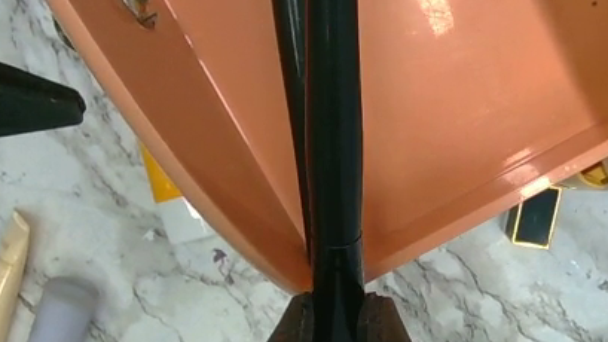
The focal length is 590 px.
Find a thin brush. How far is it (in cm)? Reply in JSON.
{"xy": [332, 51], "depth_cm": 11.0}
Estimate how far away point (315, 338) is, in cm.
11.0
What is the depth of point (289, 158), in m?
0.175
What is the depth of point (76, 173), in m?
0.362
